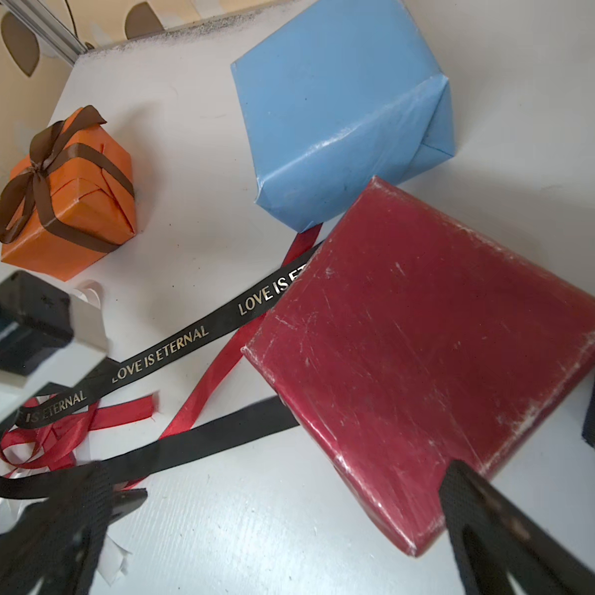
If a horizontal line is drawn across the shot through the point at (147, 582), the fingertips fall above it.
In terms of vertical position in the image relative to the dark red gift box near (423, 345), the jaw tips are further down.
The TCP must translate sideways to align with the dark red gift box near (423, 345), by 7.4 centimetres right.
